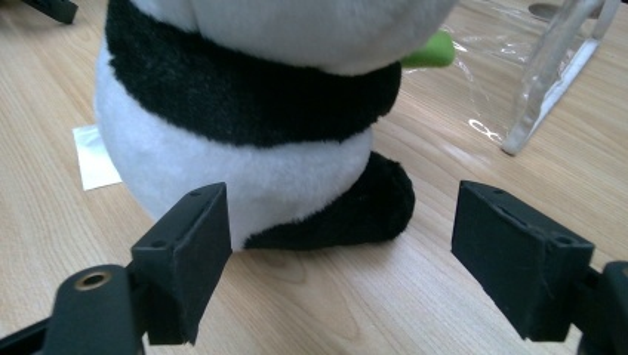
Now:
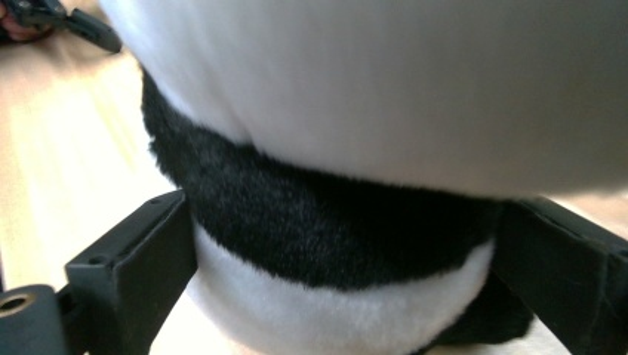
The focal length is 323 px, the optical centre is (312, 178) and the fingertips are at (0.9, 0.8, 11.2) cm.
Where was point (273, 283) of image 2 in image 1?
[210, 147]
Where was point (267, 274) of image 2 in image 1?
[206, 139]
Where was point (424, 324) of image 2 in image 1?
[316, 182]
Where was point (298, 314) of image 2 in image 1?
[228, 170]
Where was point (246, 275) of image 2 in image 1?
[191, 143]
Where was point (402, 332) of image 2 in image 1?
[301, 185]
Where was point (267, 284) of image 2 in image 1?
[206, 149]
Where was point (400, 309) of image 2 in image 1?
[298, 166]
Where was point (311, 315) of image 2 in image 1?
[237, 170]
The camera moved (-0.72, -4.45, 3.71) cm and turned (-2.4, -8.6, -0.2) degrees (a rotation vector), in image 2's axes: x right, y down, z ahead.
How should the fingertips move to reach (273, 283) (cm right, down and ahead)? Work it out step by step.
In image 1: (210, 147)
Lens distortion: small
Corrected for the turn = (210, 147) rotated by (2.4, 8.6, 0.2) degrees = (261, 134)
Parallax in y = 134 - 283 = -149 px
Pixels from centre = 134 - 178 = -44 px
Depth = (focal length * move down - pixels from centre * move ahead) / parallax = (323 * (-4.45) - (-44) * 3.71) / (-149) = (-1437.35 - (-163.24)) / (-149) = -1274.11 / (-149) = 8.6 cm
Right of the camera = (x - centre x) * depth / focal length = (273 - 312) * 8.6 / 323 = -1.0 cm
Down from the camera = (y - centre y) * depth / focal length = (283 - 178) * 8.6 / 323 = 2.8 cm
From the fingertips = (right, down, depth) - fingertips = (-1.0, 2.8, 8.6) - (0.9, 0.8, 11.2) = (-1.9, 2.0, -2.6) cm
Between the fingers? maybe
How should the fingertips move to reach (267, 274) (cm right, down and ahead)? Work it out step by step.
In image 1: (206, 139)
Lens distortion: small
Corrected for the turn = (206, 139) rotated by (2.4, 8.6, 0.2) degrees = (257, 127)
Parallax in y = 127 - 274 = -147 px
Pixels from centre = 127 - 178 = -51 px
Depth = (focal length * move down - pixels from centre * move ahead) / parallax = (323 * (-4.45) - (-51) * 3.71) / (-147) = (-1437.35 - (-189.21)) / (-147) = -1248.14 / (-147) = 8.5 cm
Right of the camera = (x - centre x) * depth / focal length = (267 - 312) * 8.5 / 323 = -1.2 cm
Down from the camera = (y - centre y) * depth / focal length = (274 - 178) * 8.5 / 323 = 2.5 cm
From the fingertips = (right, down, depth) - fingertips = (-1.2, 2.5, 8.5) - (0.9, 0.8, 11.2) = (-2.1, 1.7, -2.7) cm
Between the fingers? maybe
